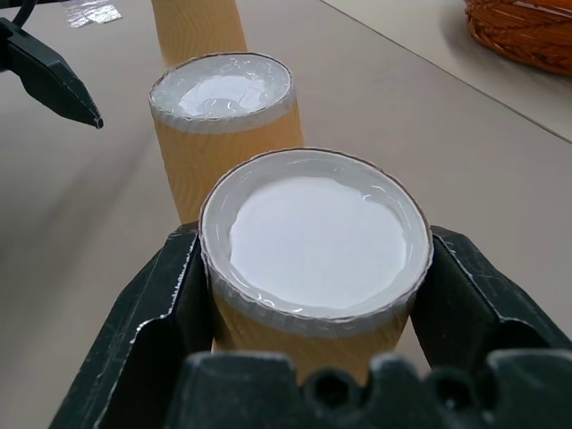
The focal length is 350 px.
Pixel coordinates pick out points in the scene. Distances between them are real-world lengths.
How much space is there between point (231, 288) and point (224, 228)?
1.6cm

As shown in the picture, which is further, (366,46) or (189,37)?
(366,46)

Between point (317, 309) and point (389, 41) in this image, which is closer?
point (317, 309)

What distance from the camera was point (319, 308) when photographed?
6.5cm

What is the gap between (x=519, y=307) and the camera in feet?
0.201

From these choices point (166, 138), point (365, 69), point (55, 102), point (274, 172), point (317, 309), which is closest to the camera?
point (317, 309)

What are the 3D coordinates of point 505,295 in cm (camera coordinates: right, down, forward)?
(4.1, 1.5, 6.3)

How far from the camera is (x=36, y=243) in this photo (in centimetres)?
19.3

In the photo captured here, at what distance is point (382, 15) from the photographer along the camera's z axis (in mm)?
393

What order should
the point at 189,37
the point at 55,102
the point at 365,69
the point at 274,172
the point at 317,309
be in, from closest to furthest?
the point at 317,309 < the point at 274,172 < the point at 55,102 < the point at 189,37 < the point at 365,69

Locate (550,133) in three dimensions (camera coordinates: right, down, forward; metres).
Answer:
(0.183, -0.053, 0.236)

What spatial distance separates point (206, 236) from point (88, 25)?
469 mm

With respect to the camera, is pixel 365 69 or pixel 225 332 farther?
pixel 365 69

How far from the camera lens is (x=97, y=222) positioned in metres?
0.202

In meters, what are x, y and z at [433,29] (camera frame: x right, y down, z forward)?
(0.156, -0.188, 0.359)

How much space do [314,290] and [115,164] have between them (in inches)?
8.25

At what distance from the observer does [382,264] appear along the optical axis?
0.073 metres

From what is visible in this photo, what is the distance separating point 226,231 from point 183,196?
0.223 feet

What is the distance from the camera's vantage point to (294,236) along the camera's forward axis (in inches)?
3.12

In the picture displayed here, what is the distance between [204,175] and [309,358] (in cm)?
7.9

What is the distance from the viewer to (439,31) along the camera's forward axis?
35.5cm

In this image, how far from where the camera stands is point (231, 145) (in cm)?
11.9

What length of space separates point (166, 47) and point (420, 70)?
0.687ft
